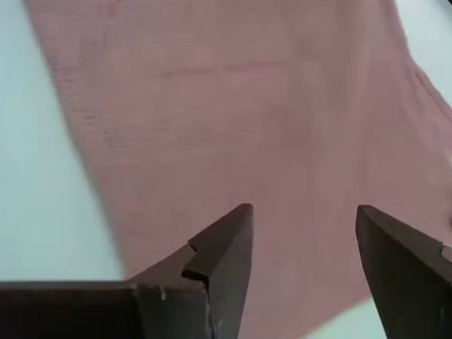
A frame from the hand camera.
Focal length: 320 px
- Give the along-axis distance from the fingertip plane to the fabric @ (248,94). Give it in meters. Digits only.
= 0.195
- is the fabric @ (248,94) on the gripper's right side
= nope
